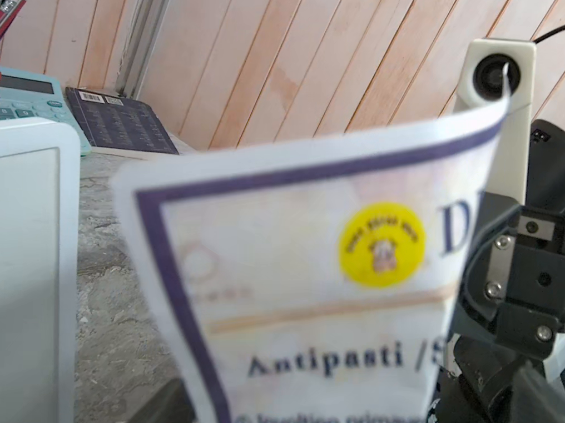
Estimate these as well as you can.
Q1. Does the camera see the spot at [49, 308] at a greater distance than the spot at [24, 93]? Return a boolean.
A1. False

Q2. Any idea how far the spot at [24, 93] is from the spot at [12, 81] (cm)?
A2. distance from the spot at [24, 93] to the spot at [12, 81] is roughly 1.9 centimeters

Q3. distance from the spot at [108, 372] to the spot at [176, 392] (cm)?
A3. The straight-line distance between the spot at [108, 372] and the spot at [176, 392] is 28.5 centimeters.

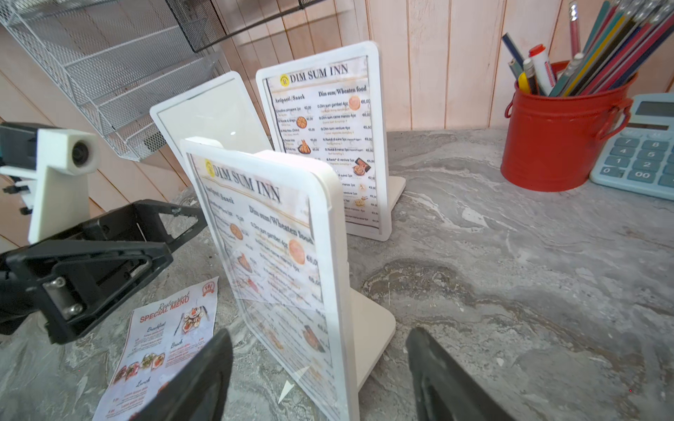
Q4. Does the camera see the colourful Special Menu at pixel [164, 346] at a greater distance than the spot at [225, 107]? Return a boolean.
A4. False

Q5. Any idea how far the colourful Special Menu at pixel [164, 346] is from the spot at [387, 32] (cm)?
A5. distance from the colourful Special Menu at pixel [164, 346] to the spot at [387, 32] is roughly 61.7 centimeters

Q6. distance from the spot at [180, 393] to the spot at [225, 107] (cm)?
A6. The straight-line distance between the spot at [180, 393] and the spot at [225, 107] is 43.8 centimeters.

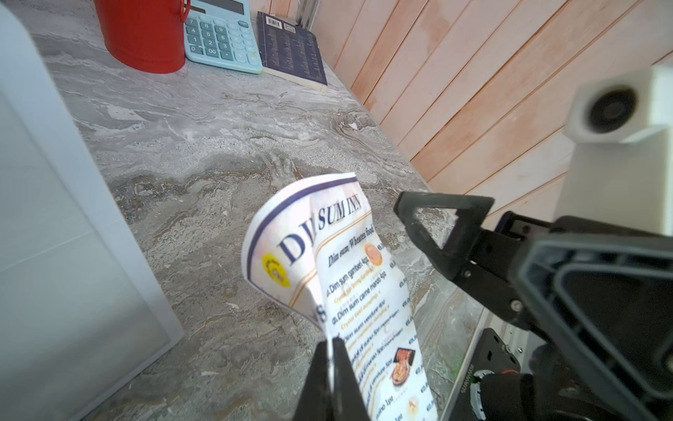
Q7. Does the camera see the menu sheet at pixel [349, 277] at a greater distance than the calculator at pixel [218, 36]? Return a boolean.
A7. False

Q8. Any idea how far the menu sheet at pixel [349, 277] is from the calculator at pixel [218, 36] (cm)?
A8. distance from the menu sheet at pixel [349, 277] to the calculator at pixel [218, 36] is roughly 44.3 centimeters

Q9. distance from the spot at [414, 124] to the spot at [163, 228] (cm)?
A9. The straight-line distance between the spot at [414, 124] and the spot at [163, 228] is 52.6 centimeters.

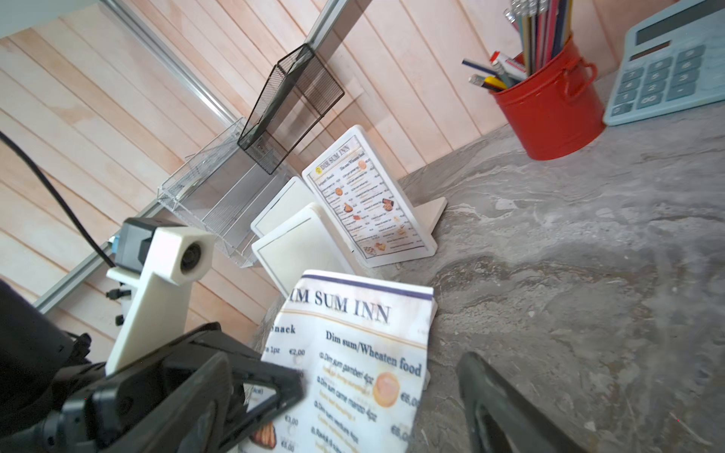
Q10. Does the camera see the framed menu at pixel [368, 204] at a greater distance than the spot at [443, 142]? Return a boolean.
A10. False

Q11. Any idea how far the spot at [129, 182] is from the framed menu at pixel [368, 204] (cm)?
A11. distance from the spot at [129, 182] to the framed menu at pixel [368, 204] is roughly 71.5 centimeters

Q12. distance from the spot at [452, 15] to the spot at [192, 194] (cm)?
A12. The straight-line distance between the spot at [452, 15] and the spot at [192, 194] is 73.3 centimeters.

